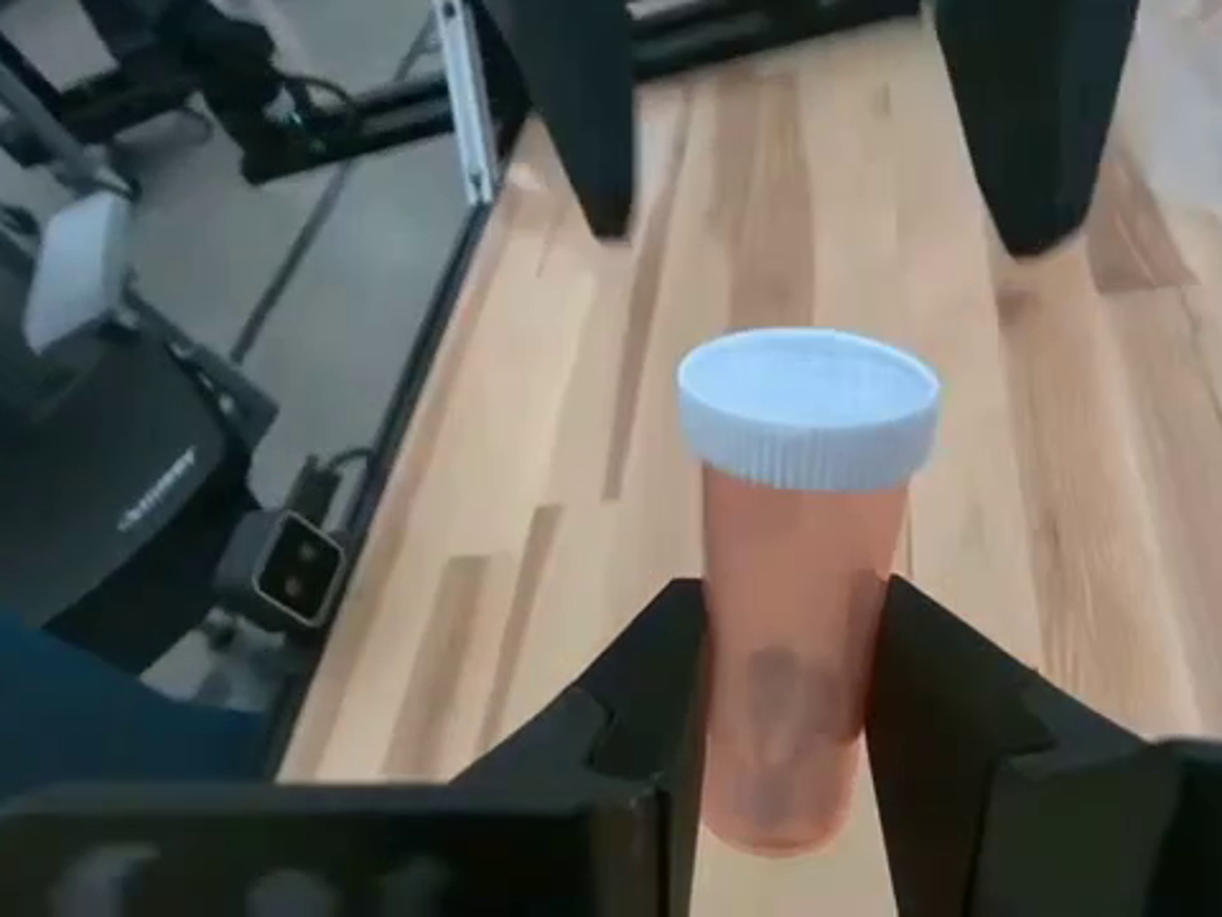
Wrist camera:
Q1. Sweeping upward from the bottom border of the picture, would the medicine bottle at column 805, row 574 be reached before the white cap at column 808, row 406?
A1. yes

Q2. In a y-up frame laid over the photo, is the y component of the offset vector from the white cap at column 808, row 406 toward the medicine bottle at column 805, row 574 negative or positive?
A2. negative

